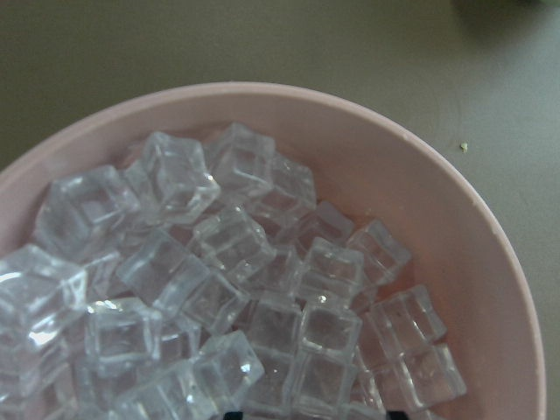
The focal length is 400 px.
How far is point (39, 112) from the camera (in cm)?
19.6
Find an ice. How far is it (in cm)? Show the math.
Location: (164, 271)
Opposite edges: (138, 251), (188, 295)
Size in pixels = sqrt((188 - 138)**2 + (295 - 251)**2) = 67 px
True size ~ 2.7 cm
Distance from the camera = focal length * true size / size in pixels = 400 * 2.7 / 67 = 16.1 cm
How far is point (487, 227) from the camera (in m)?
0.143
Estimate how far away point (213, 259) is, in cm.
16.3
